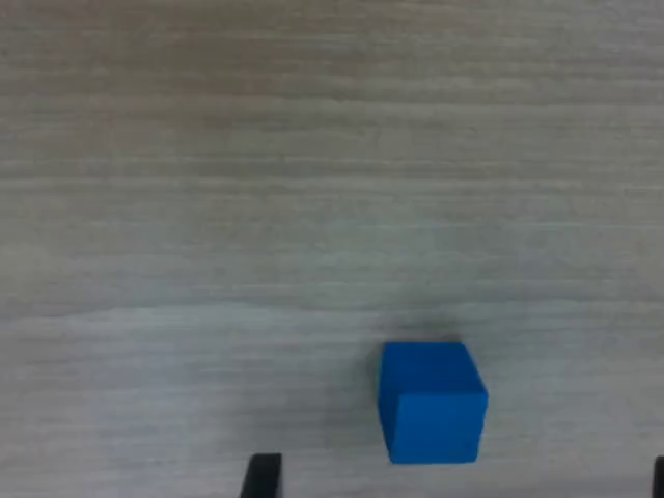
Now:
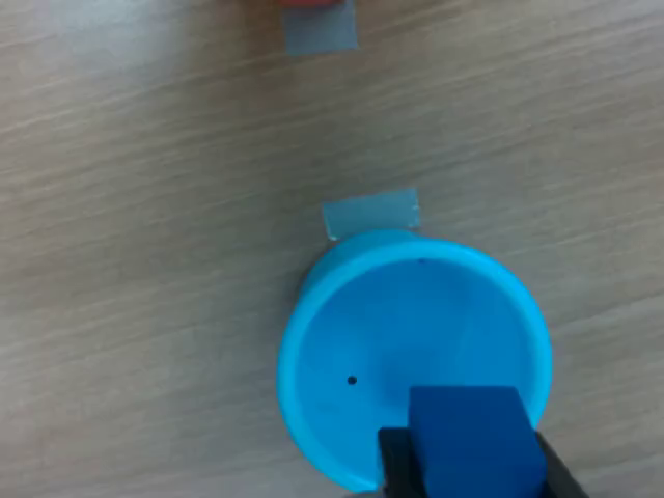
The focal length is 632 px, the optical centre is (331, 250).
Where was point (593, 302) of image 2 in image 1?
[67, 295]
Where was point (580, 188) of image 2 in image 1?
[35, 91]
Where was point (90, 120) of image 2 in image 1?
out of view
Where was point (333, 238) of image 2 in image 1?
out of view
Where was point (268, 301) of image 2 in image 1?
out of view
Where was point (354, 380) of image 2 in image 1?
out of view
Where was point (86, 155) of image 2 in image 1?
out of view
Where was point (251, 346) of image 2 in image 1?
out of view
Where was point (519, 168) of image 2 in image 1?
out of view
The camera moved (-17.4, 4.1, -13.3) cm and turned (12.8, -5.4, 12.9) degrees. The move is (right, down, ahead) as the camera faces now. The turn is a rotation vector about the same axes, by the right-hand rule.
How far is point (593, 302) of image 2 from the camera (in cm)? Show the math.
Same point in image 1: (67, 295)
Lens distortion: small
Without the rotation = (67, 295) rotated by (-12.8, 5.4, -12.9) degrees = (155, 490)
Parallax in x = 155 - 593 = -438 px
Pixels from centre = 155 - 331 = -176 px
Depth = (focal length * move right - pixels from centre * move ahead) / parallax = (632 * (-17.4) - (-176) * (-13.3)) / (-438) = (-10996.8 - 2340.8) / (-438) = -13337.6 / (-438) = 30.5 cm
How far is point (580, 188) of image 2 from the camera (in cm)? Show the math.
Same point in image 1: (35, 91)
Lens distortion: small
Without the rotation = (35, 91) rotated by (-12.8, 5.4, -12.9) degrees = (99, 297)
Parallax in x = 99 - 580 = -481 px
Pixels from centre = 99 - 331 = -232 px
Depth = (focal length * move right - pixels from centre * move ahead) / parallax = (632 * (-17.4) - (-232) * (-13.3)) / (-481) = (-10996.8 - 3085.6) / (-481) = -14082.4 / (-481) = 29.3 cm
